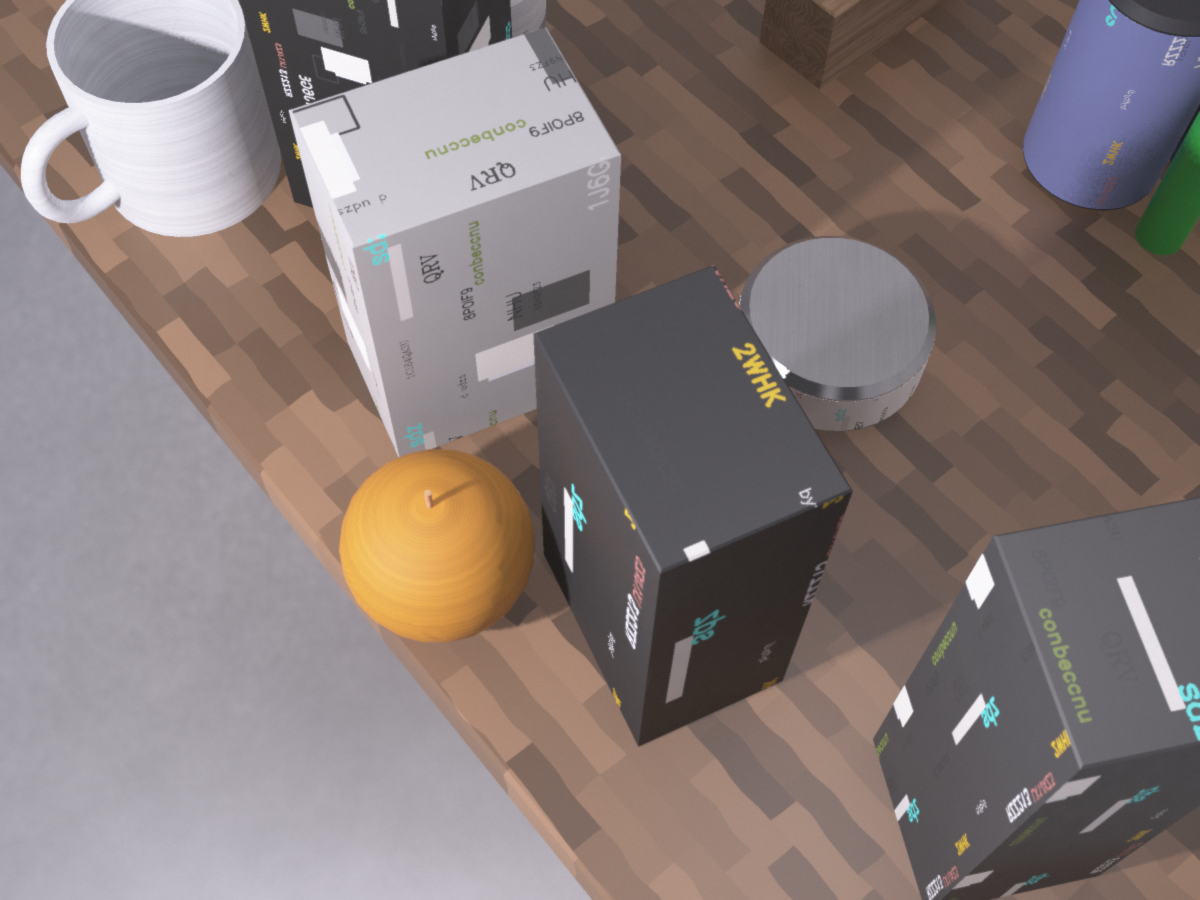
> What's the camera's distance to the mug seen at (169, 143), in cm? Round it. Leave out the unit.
62
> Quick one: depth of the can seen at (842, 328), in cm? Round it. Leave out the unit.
62
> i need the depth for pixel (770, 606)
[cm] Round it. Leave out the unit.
49
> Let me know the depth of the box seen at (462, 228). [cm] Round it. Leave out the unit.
51
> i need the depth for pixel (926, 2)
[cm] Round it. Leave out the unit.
74
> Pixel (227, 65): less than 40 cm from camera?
No.
